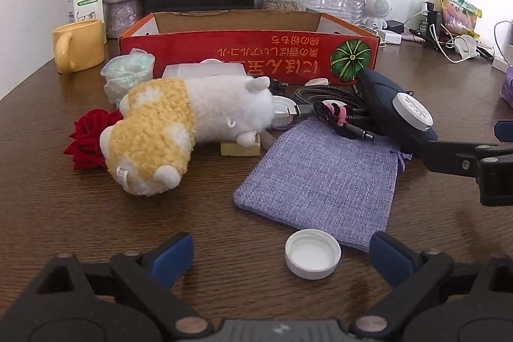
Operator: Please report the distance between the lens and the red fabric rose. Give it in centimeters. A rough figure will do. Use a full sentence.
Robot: As far as I can tell, the red fabric rose is 20 cm from the camera.
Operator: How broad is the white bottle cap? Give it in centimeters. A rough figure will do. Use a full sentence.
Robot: The width of the white bottle cap is 3 cm.
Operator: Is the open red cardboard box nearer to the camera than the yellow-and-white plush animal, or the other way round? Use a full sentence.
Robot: The yellow-and-white plush animal and the open red cardboard box differ in depth, and the closer of them is the yellow-and-white plush animal.
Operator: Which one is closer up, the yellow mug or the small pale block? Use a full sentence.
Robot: Of the yellow mug and the small pale block, the one in front from the camera's view is the small pale block.
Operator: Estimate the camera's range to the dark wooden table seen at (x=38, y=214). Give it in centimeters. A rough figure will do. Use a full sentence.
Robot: The distance between the camera and the dark wooden table comes out to 17 cm.
